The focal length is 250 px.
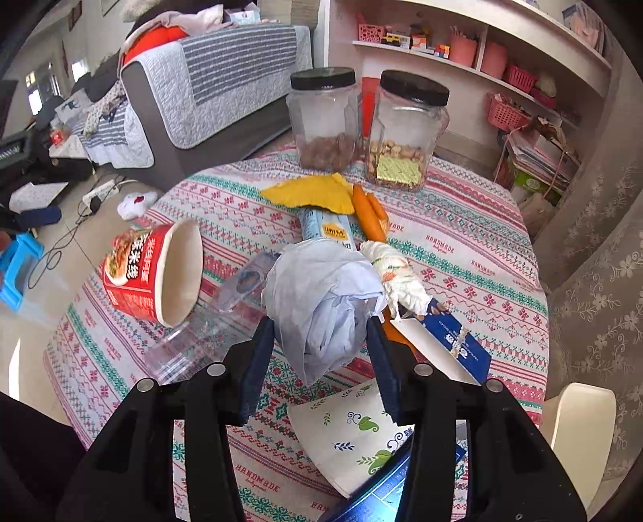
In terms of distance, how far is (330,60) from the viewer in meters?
0.61

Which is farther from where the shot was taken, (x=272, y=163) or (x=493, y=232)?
(x=272, y=163)

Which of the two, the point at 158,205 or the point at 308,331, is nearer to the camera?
the point at 308,331

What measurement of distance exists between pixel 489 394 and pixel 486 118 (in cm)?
120.6

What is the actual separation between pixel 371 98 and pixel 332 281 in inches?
29.58

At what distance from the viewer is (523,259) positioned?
270 millimetres

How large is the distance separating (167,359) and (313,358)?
177 mm

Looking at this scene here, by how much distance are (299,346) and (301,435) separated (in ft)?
0.26

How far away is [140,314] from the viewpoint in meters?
0.18

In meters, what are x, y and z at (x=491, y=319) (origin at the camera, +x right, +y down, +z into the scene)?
(0.189, 0.065, 0.225)

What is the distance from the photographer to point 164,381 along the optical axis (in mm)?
183

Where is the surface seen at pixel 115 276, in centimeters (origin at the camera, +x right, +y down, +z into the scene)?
(-18.9, 1.3, 16.8)

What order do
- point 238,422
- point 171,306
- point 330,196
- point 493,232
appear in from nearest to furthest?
1. point 238,422
2. point 171,306
3. point 330,196
4. point 493,232

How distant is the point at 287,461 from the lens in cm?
15.3

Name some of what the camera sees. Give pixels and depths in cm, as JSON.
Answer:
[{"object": "rolled printed tissue", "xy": [398, 277], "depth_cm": 19.7}, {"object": "yellow wrapper", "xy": [313, 192], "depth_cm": 25.2}, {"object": "flattened paper cup", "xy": [353, 433], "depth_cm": 13.0}, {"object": "blue card", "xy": [450, 341], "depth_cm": 17.9}, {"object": "crumpled pale-blue paper", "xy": [321, 289], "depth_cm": 11.4}, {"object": "milk carton", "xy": [325, 229], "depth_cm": 23.5}]

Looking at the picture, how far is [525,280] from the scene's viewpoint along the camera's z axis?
258 millimetres

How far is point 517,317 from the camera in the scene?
22.3cm

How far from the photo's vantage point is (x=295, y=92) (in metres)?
0.28
